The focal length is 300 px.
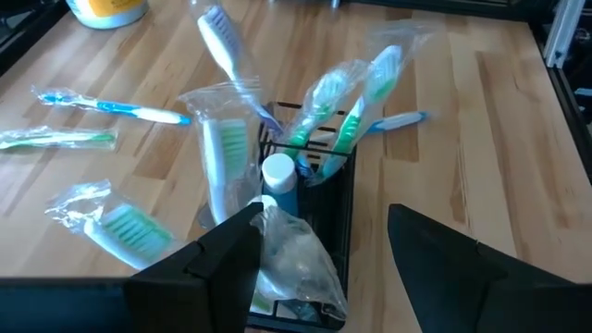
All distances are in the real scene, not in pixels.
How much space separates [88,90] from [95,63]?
0.173 ft

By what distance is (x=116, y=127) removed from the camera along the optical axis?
0.354 meters

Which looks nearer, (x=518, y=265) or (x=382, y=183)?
(x=518, y=265)

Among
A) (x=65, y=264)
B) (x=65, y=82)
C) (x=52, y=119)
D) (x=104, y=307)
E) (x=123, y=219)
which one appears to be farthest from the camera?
(x=65, y=82)

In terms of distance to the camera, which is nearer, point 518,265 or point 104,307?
point 104,307

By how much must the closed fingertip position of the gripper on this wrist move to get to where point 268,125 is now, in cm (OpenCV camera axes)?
(-3.2, -5.1, 11.1)

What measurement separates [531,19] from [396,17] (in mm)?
208

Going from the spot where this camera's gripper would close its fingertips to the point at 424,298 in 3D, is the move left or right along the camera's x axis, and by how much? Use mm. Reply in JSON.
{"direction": "right", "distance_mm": 24}

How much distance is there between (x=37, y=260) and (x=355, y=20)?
501 mm

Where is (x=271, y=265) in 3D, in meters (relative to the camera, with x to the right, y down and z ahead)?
(-0.009, 0.032, 0.101)

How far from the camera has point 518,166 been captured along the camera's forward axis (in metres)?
0.331

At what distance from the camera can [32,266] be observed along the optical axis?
0.268m

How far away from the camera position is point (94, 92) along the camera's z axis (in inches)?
15.07

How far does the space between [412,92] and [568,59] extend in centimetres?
33.9

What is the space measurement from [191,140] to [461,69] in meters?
0.373

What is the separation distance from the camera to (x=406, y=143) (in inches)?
13.64

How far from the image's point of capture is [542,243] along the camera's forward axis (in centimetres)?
28.5

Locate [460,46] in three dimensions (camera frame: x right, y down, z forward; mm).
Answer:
(241, -182, 442)

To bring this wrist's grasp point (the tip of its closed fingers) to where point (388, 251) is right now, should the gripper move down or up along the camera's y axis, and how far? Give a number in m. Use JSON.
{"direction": "down", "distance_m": 0.058}

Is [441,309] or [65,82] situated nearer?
[441,309]

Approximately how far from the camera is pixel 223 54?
6.48 inches

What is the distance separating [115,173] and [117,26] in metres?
0.267

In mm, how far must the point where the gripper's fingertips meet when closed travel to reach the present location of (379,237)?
196

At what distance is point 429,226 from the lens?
0.274ft

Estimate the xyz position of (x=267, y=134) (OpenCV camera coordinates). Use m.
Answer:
(-0.023, -0.026, 0.224)

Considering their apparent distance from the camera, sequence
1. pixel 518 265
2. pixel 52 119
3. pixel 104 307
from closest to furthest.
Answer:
pixel 104 307 < pixel 518 265 < pixel 52 119

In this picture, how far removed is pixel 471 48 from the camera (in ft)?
1.446
